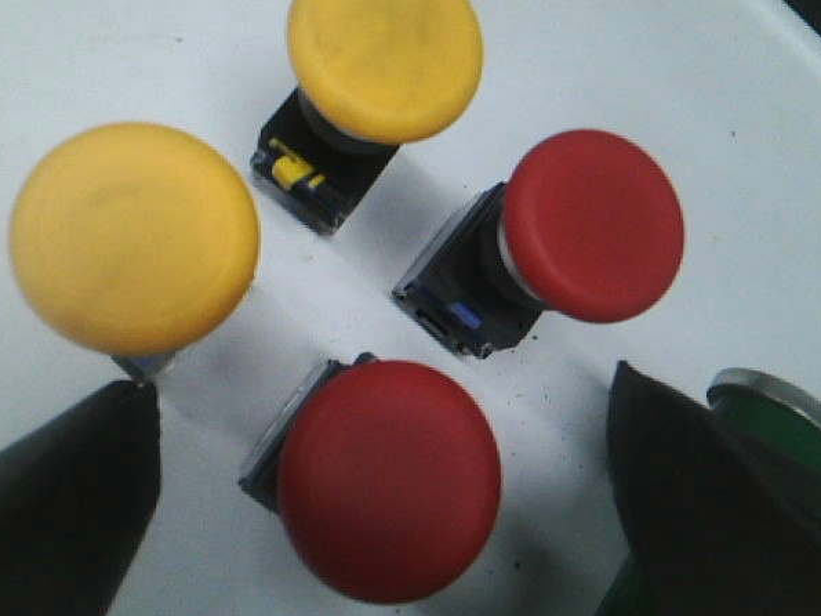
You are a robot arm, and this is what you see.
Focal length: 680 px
fingertips—the red button seen at x=389, y=484 distance?
Straight-line range from the fingertips to the red button seen at x=389, y=484: 0.5 centimeters.

How big is the gap between the gripper tips and the yellow button seen at x=134, y=223?
The distance from the fingertips to the yellow button seen at x=134, y=223 is 5.7 centimeters.

